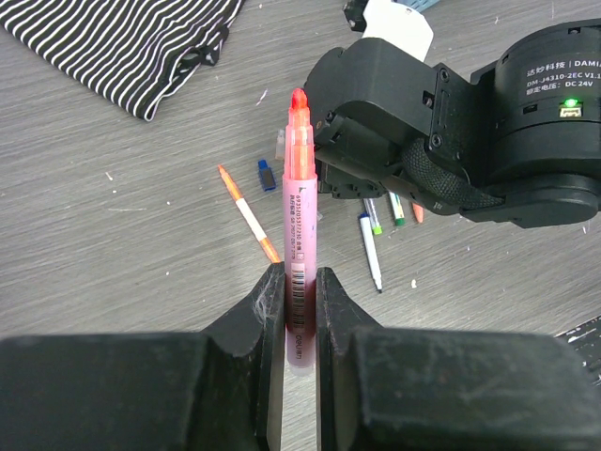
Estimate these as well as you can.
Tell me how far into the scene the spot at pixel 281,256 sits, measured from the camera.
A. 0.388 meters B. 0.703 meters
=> A
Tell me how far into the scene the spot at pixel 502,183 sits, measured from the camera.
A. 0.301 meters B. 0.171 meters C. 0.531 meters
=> B
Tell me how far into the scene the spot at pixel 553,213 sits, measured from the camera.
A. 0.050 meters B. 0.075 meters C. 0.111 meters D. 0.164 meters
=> D
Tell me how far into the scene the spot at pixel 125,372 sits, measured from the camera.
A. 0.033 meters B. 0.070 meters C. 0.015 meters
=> A
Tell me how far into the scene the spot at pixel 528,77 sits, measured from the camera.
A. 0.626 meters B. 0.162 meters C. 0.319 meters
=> B
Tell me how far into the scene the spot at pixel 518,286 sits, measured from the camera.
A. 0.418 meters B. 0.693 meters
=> A
